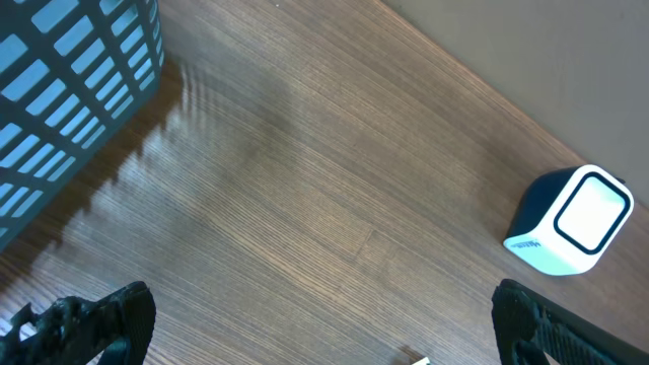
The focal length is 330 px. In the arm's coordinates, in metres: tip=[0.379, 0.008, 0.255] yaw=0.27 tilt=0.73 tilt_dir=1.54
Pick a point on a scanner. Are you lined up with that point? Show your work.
Scanner: pixel (570, 220)
Where the gripper would land if lowered vertically: (258, 272)
Offset right in the image ≈ 0.348 m
Offset up in the image ≈ 0.059 m
Image right, in the arm's axes = (cos(yaw), sin(yaw)) = (cos(0.27), sin(0.27)) = (0.964, 0.267)
Image up, in the arm's axes = (-sin(yaw), cos(yaw)) = (-0.267, 0.964)
Move = offset right × image right + offset up × image up = 0.348 × (0.964, 0.267) + 0.059 × (-0.267, 0.964) = (0.320, 0.150) m
Goal = tip + move = (0.379, 0.008) + (0.320, 0.150) = (0.699, 0.158) m
Length of the move = √(0.320² + 0.150²) = 0.353 m
Lined up (within 0.02 m)? 0.353 ≥ 0.02, so no
